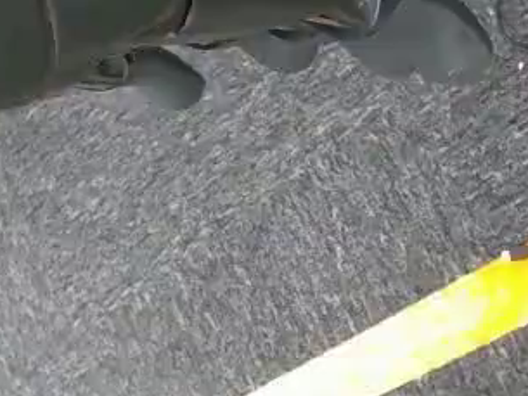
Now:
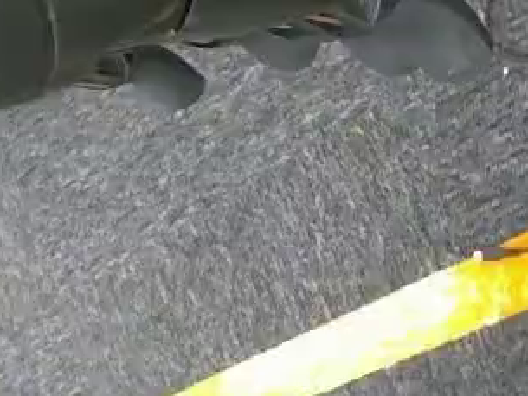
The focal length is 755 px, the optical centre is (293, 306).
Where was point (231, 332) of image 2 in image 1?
[253, 354]
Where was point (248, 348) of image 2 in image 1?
[271, 369]
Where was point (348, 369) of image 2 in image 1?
[378, 383]
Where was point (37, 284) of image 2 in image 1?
[50, 320]
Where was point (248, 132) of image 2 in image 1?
[259, 148]
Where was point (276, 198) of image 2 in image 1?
[291, 213]
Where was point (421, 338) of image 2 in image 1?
[452, 344]
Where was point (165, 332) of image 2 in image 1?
[184, 360]
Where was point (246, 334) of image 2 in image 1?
[269, 355]
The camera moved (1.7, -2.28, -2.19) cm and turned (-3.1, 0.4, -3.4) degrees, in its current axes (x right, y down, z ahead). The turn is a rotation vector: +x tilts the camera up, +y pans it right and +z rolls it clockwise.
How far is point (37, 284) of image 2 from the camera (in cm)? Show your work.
Same point in image 1: (50, 320)
Lens distortion: small
With the camera's turn undone = (50, 320) rotated by (3.1, -0.4, 3.4) degrees = (45, 265)
Parallax in y = 265 - 284 = -19 px
Pixels from centre = 265 - 306 = -41 px
Depth = (focal length * move down - pixels from centre * move ahead) / parallax = (755 * (-2.28) - (-41) * (-2.19)) / (-19) = (-1721.4 - 89.79) / (-19) = -1811.19 / (-19) = 95.3 cm
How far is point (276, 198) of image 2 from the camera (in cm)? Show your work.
Same point in image 1: (291, 213)
Lens distortion: small
With the camera's turn undone = (291, 213) rotated by (3.1, -0.4, 3.4) degrees = (292, 171)
Parallax in y = 171 - 198 = -27 px
Pixels from centre = 171 - 306 = -135 px
Depth = (focal length * move down - pixels from centre * move ahead) / parallax = (755 * (-2.28) - (-135) * (-2.19)) / (-27) = (-1721.4 - 295.65) / (-27) = -2017.05 / (-27) = 74.7 cm
